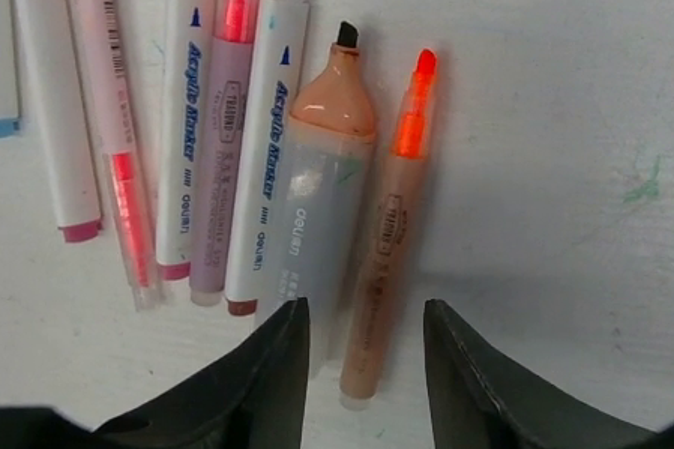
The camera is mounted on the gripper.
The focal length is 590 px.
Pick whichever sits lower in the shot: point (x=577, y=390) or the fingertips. point (x=577, y=390)
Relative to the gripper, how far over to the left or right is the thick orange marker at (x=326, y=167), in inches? 0.4 in to the left
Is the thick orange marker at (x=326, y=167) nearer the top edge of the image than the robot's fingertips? yes
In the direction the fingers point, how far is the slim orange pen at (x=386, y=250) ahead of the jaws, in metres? ~0.014 m
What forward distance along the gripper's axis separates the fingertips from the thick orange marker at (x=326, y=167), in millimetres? ~25 mm
